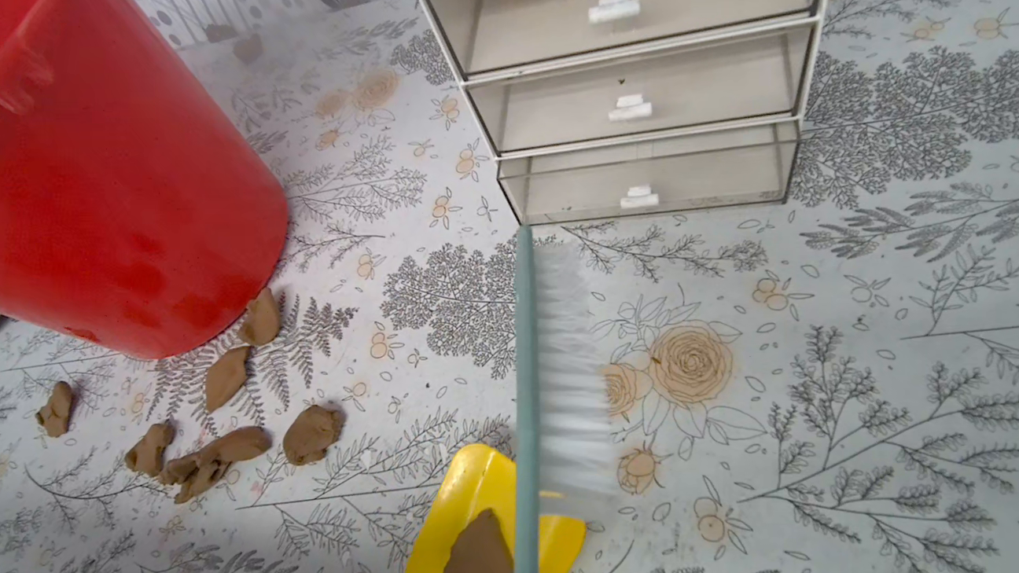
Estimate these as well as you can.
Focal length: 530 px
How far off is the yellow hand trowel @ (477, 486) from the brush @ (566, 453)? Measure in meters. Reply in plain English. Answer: The segment joining the brush @ (566, 453) and the yellow hand trowel @ (477, 486) has a length of 0.148 meters.
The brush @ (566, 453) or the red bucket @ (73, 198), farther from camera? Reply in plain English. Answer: When the brush @ (566, 453) and the red bucket @ (73, 198) are compared by camera distance, the farther is the red bucket.
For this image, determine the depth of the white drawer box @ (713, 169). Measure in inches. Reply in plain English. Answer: In camera coordinates, the white drawer box @ (713, 169) has a depth of 10.7 inches.
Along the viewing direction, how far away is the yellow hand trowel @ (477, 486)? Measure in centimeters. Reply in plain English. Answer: The distance between the lens and the yellow hand trowel @ (477, 486) is 24.7 centimeters.
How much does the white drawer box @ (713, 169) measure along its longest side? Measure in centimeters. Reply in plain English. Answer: Measured end to end, the white drawer box @ (713, 169) is approximately 15.0 centimeters.
